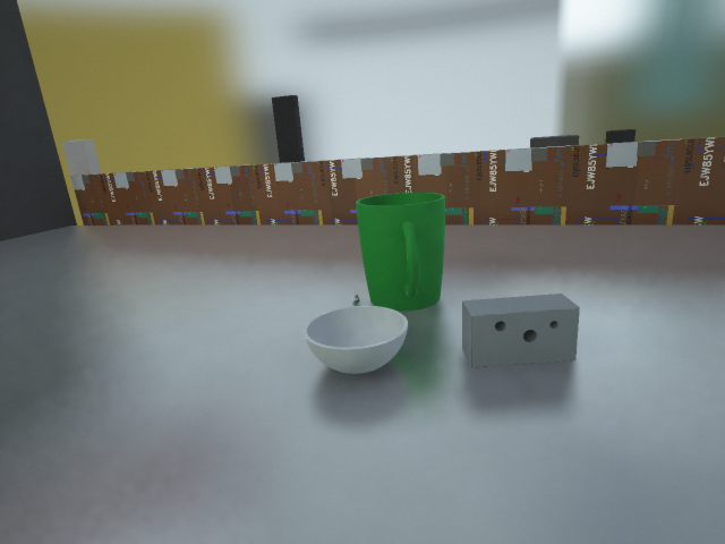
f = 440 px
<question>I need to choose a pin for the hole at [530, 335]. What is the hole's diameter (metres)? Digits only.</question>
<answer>0.010</answer>
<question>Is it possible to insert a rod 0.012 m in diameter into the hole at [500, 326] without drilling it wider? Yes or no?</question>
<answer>No.</answer>
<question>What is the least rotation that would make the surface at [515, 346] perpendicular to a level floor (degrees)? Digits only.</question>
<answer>0</answer>
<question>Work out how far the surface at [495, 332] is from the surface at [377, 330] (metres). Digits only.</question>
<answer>0.102</answer>
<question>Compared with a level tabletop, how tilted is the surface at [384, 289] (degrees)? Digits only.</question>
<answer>83</answer>
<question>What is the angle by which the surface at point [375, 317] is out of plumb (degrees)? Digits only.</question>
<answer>18</answer>
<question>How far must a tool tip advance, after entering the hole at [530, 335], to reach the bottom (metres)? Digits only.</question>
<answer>0.014</answer>
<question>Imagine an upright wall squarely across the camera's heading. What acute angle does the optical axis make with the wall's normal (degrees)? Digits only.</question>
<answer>17</answer>
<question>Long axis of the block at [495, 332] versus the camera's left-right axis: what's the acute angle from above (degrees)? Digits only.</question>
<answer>1</answer>
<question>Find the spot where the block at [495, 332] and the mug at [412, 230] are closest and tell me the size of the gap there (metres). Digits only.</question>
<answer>0.061</answer>
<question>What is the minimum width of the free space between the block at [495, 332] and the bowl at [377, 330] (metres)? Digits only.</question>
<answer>0.046</answer>
